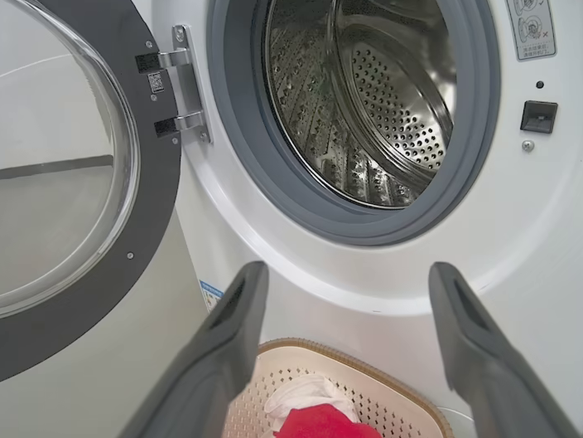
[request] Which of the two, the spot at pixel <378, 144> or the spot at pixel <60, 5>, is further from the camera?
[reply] My answer is the spot at pixel <378, 144>.
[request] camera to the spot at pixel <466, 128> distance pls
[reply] The spot at pixel <466, 128> sits about 0.321 m away.
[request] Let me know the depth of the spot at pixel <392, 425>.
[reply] Its depth is about 0.502 m.
